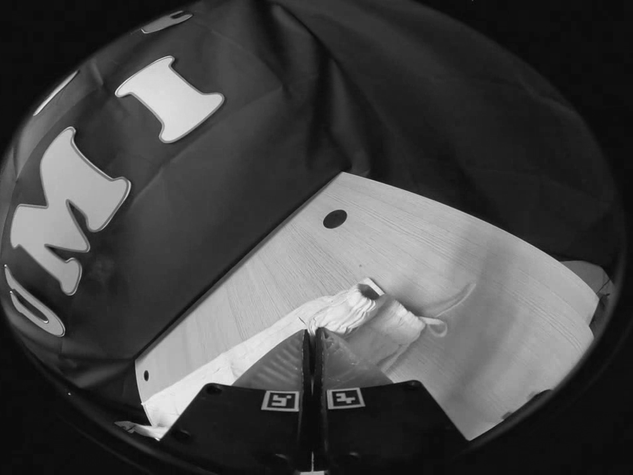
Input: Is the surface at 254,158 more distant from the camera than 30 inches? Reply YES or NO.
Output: NO
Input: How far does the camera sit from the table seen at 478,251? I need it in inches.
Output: 9.8 inches
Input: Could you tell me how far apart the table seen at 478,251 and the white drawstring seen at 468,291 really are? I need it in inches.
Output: 3.0 inches
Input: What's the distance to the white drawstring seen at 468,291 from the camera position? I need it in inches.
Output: 8.8 inches
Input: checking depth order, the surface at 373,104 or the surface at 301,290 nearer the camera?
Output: the surface at 301,290
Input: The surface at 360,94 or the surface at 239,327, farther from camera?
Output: the surface at 360,94
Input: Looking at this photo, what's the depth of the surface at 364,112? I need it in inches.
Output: 20.3 inches
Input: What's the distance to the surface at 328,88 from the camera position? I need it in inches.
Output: 17.7 inches
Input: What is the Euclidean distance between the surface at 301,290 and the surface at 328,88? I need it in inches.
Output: 23.1 inches
